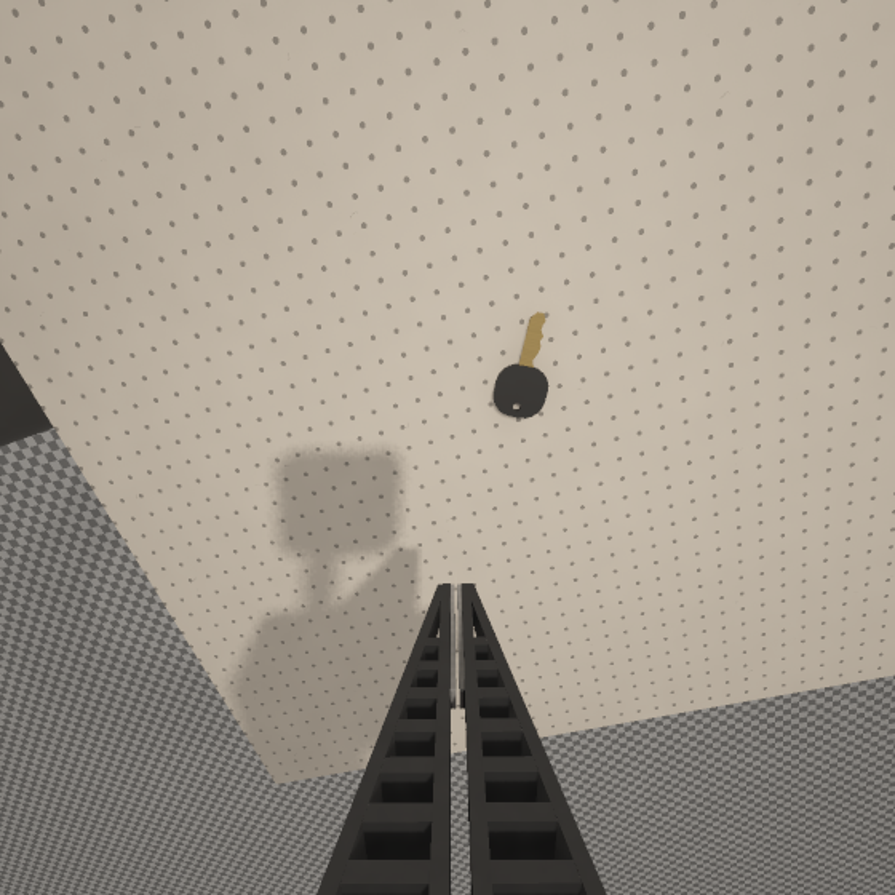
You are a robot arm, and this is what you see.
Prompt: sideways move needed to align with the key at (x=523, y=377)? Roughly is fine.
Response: Close to 3 cm to the right.

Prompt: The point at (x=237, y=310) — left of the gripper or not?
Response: yep

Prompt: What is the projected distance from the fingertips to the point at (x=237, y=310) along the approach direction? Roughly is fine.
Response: Roughly 10 cm.

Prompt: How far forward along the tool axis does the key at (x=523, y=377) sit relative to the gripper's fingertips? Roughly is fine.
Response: The key at (x=523, y=377): 10 cm.

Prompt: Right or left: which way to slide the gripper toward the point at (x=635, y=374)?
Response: The answer is right.

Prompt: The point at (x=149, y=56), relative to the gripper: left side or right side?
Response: Left for the point at (x=149, y=56).

